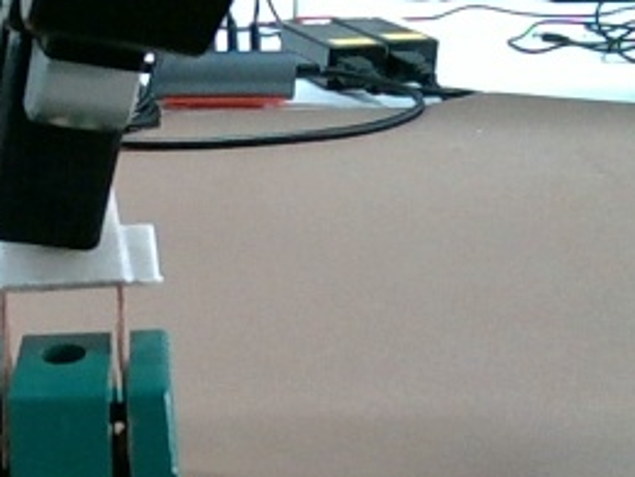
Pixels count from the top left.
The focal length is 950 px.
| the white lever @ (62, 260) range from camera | 178 mm |
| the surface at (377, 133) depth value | 555 mm |
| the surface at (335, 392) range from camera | 270 mm |
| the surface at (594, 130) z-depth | 570 mm |
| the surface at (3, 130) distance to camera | 166 mm |
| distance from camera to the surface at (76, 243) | 177 mm |
